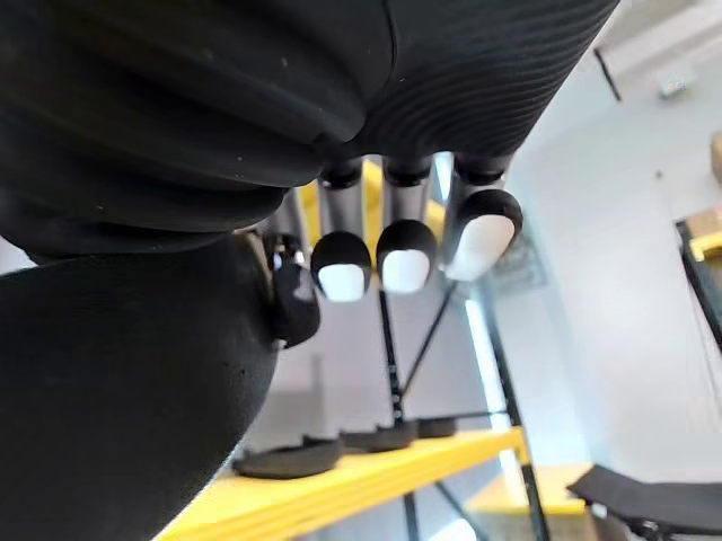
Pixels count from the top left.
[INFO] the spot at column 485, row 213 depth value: 0.101m
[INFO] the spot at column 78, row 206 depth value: 0.055m
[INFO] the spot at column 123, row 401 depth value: 0.066m
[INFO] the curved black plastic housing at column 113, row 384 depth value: 0.065m
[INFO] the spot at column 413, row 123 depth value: 0.079m
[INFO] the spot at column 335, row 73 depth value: 0.057m
